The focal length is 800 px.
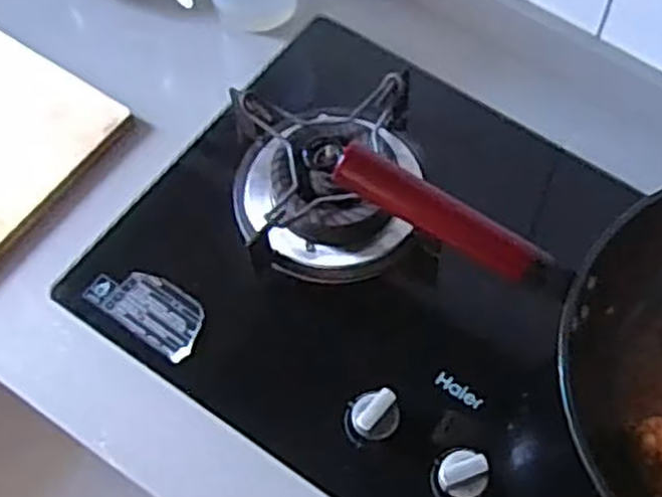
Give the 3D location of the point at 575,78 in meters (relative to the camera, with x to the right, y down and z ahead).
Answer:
(0.260, -0.178, 0.840)

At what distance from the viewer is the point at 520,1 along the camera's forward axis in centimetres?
83.8

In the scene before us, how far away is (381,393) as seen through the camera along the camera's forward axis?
65.9cm

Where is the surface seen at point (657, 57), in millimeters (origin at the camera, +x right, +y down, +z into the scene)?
(327, -189, 786)

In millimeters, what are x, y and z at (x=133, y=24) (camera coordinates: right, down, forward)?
(-243, -276, 1055)

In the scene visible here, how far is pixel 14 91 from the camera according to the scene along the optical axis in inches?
32.75

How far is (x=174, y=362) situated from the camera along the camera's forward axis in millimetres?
718

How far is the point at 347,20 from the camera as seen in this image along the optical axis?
36.45 inches

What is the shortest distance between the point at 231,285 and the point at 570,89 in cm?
41.4

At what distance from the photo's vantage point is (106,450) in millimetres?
710

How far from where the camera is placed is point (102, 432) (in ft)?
2.342

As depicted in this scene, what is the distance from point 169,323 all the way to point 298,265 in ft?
0.424

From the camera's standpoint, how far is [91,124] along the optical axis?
2.731 ft

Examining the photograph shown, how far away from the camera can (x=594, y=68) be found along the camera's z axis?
0.825m
